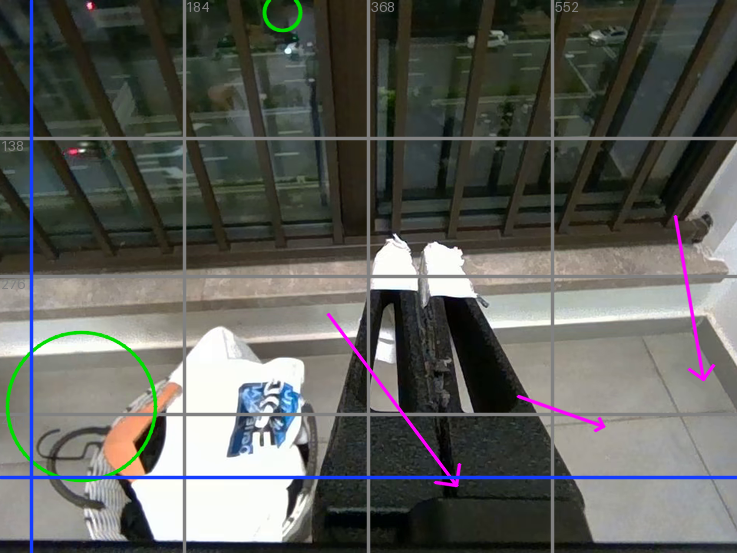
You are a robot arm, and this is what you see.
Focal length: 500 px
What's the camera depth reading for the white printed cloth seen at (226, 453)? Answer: 79 centimetres
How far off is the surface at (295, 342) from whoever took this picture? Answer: 127 centimetres
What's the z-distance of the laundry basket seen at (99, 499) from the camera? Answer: 80 centimetres
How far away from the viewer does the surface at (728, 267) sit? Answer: 113 centimetres
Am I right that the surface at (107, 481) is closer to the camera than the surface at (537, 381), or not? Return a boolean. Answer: True
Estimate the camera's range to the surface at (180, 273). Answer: 114 centimetres
